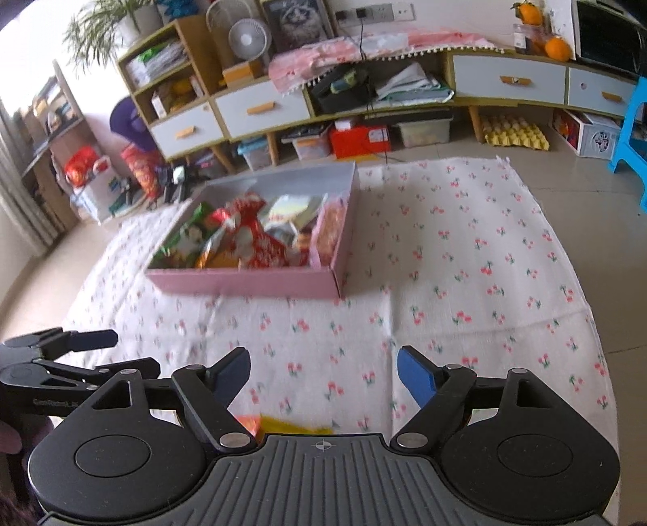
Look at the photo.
Prompt: Let me know the depth of the pink box near (247,283). If something is missing from the image, reply skip.
Response: 30.9 centimetres

